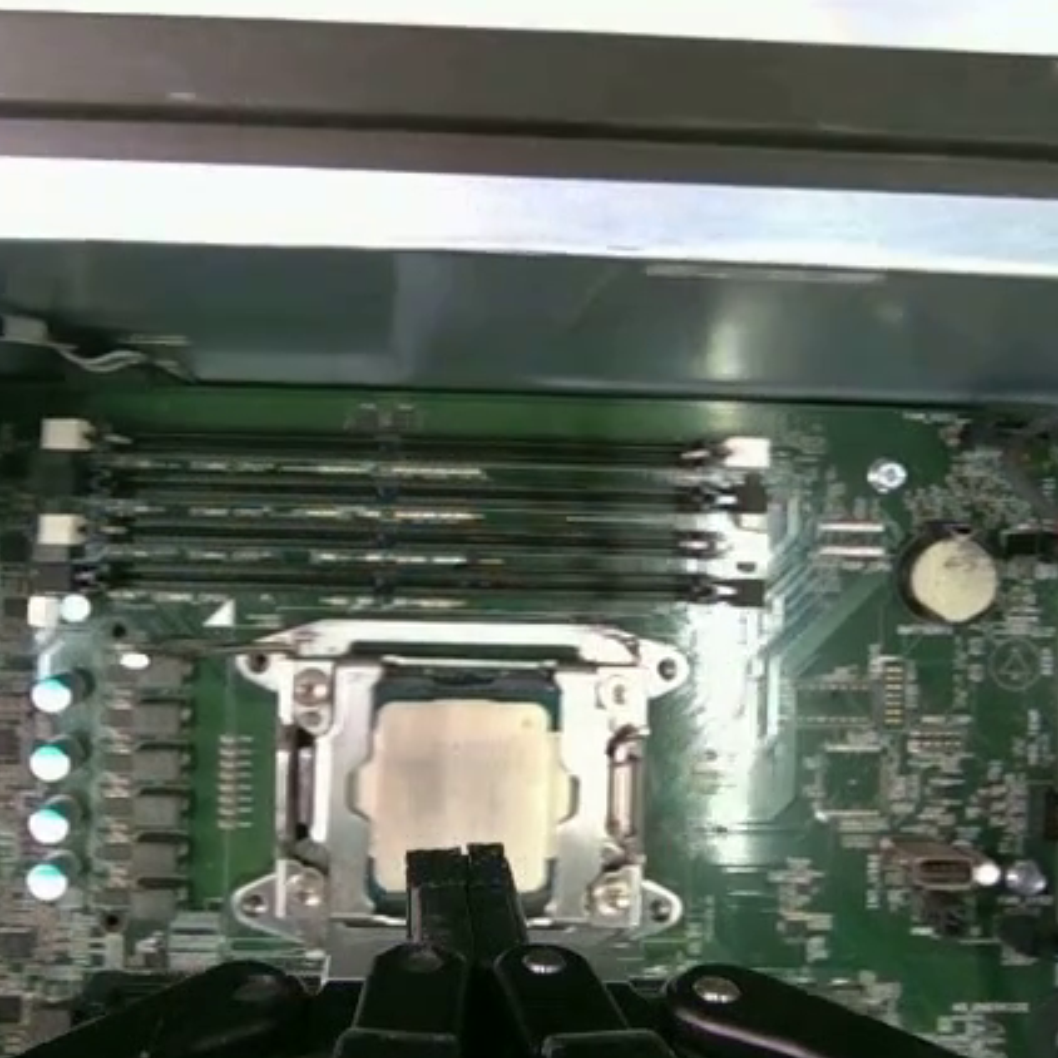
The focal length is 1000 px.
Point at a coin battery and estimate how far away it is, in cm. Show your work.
Location: (956, 572)
Opposite edges: (901, 576), (999, 576)
Apparent size = 999 - 901 = 98 px
True size ~ 2.3 cm
Depth = focal length * true size / apparent size = 1000 * 2.3 / 98 = 23.5 cm
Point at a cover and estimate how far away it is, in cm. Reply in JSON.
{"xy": [334, 780], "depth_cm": 22.2}
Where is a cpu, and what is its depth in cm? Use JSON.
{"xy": [462, 770], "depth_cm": 22.1}
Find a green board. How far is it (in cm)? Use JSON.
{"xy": [858, 723], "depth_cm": 23.3}
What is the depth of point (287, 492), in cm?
22.8
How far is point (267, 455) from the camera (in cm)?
22.8
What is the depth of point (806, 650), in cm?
23.3
